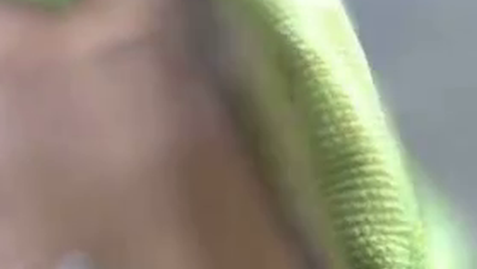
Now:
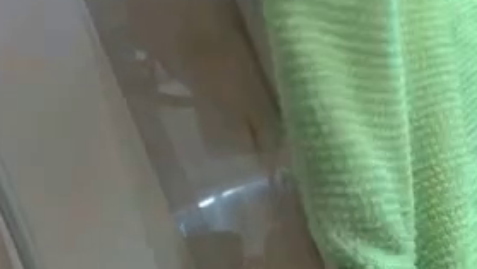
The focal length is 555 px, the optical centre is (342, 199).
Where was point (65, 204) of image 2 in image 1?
out of view
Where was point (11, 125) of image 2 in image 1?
out of view
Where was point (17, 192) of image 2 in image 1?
out of view
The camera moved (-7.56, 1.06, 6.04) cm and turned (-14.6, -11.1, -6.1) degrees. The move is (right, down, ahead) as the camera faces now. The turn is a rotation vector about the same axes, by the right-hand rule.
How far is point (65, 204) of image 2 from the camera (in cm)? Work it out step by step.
Match in image 1: out of view, so can't triangulate
Estimated depth ~ 18.1 cm
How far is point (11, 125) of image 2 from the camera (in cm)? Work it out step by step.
Match in image 1: out of view, so can't triangulate
Estimated depth ~ 18.1 cm
